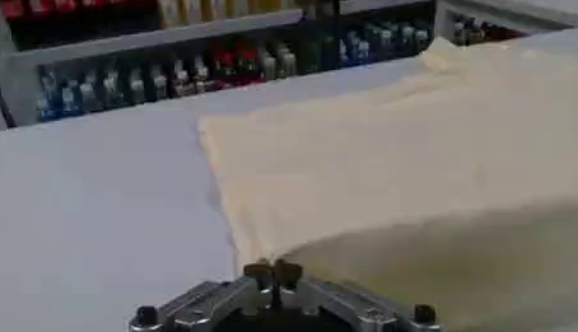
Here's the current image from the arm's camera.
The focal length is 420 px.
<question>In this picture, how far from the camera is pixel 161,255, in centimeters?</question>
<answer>31.5 centimeters</answer>
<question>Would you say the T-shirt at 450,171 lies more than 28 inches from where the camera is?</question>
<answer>No</answer>
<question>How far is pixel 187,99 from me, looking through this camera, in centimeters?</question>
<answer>57.0 centimeters</answer>
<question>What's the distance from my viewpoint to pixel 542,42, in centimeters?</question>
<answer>68.4 centimeters</answer>
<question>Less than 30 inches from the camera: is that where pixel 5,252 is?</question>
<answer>Yes</answer>
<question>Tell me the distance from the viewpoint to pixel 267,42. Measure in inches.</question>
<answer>59.7 inches</answer>
